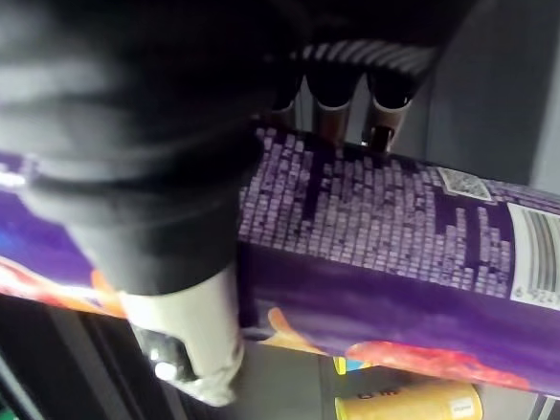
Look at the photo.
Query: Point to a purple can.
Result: (412, 254)
